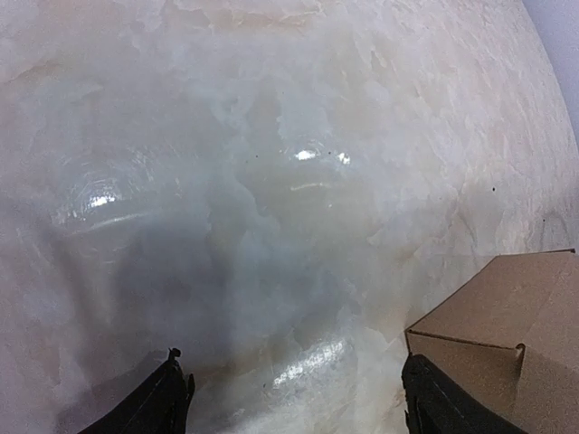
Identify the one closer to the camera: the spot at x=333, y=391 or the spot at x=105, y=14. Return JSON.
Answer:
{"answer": "spot at x=105, y=14"}
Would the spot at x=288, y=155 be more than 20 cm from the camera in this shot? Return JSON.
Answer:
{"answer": false}
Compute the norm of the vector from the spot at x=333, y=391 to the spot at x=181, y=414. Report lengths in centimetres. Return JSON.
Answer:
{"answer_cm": 6.8}
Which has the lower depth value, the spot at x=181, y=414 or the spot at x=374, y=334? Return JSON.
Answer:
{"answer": "spot at x=181, y=414"}
